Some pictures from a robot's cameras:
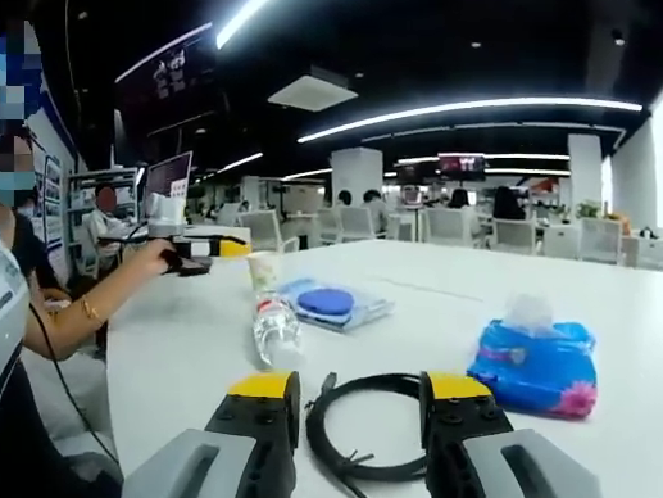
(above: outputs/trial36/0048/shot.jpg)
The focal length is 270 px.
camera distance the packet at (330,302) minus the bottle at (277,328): 14.9 cm
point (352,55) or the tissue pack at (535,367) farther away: point (352,55)
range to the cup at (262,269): 54.9 cm
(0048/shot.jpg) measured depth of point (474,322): 38.1 cm
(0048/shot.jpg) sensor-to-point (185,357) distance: 29.9 cm
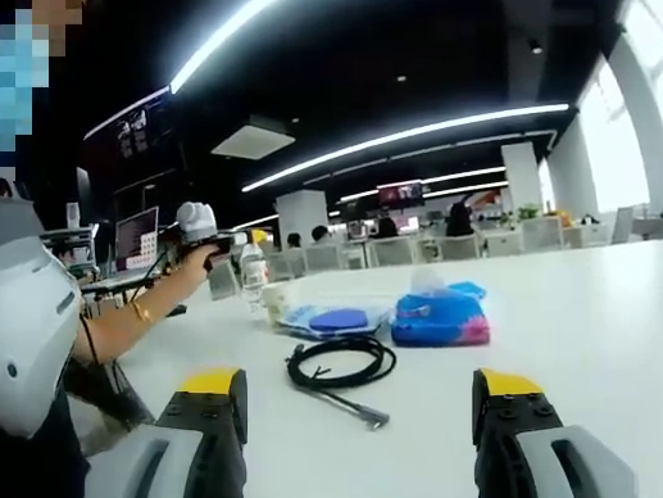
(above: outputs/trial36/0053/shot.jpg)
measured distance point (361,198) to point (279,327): 497.7 cm
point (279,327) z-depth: 52.5 cm
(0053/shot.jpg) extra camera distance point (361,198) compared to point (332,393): 507.8 cm
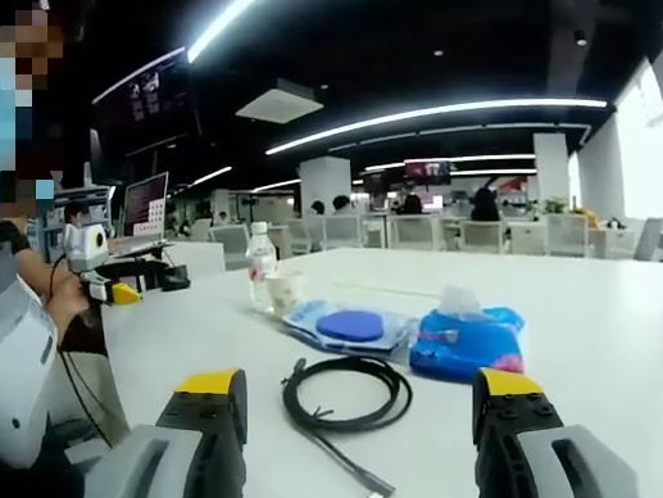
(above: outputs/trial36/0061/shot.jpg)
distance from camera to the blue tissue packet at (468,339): 27.1 cm
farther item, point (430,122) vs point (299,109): point (430,122)
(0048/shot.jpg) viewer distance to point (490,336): 22.6 cm
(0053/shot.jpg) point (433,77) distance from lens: 274.8 cm
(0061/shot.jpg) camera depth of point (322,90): 348.0 cm
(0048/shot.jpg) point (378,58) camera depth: 276.6 cm
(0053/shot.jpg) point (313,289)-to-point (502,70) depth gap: 131.2 cm
